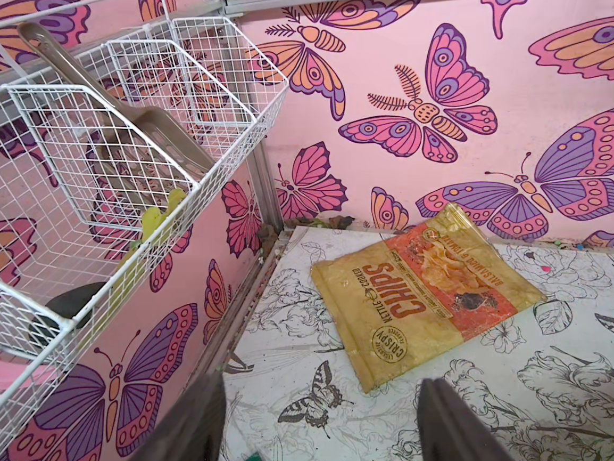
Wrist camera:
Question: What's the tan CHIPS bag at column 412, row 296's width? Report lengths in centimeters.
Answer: Around 28.0 centimeters across.

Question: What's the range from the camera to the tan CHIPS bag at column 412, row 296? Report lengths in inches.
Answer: It's about 20.9 inches away.

